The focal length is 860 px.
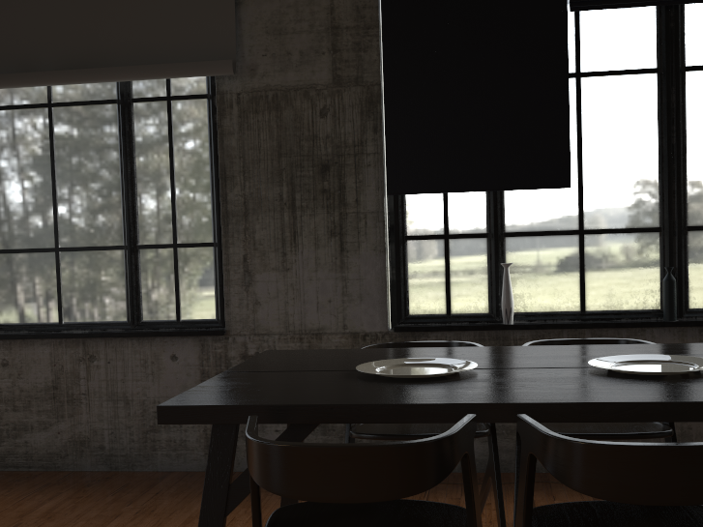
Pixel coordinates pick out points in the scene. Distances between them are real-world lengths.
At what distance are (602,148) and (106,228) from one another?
349cm

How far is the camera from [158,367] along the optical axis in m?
6.05

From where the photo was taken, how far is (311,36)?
5828 millimetres

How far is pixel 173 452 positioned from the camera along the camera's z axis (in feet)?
19.8

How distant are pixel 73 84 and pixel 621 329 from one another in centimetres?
417

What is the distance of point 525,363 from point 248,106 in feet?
9.73

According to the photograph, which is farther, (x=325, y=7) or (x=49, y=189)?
(x=49, y=189)

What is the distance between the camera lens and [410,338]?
578 cm

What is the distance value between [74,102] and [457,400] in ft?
14.1

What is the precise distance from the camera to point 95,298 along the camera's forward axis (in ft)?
20.4

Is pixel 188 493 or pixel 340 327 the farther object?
pixel 340 327

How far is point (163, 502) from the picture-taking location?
5.31 m

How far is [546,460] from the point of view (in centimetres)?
249

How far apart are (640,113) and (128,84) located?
3.52m

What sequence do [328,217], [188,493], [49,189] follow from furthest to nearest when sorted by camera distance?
1. [49,189]
2. [328,217]
3. [188,493]

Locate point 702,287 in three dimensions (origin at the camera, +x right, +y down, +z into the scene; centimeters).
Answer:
(231, 16, 559)

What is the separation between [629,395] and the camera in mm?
2969

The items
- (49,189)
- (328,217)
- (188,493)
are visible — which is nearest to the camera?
(188,493)

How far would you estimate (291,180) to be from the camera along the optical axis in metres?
5.87

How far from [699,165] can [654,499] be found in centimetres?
379

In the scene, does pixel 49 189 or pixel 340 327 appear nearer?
pixel 340 327

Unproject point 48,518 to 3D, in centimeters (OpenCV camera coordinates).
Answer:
(-179, 151, 506)

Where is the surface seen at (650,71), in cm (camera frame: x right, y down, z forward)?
(195, -125, 560)
